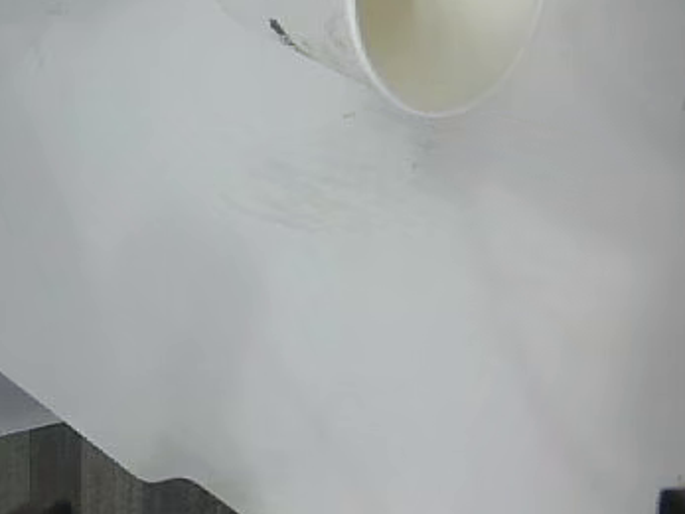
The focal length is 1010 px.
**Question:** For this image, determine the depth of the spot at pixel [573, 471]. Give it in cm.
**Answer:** Approximately 35.1 centimetres.

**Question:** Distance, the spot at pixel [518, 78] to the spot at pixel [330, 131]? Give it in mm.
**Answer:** The distance is about 95 millimetres.

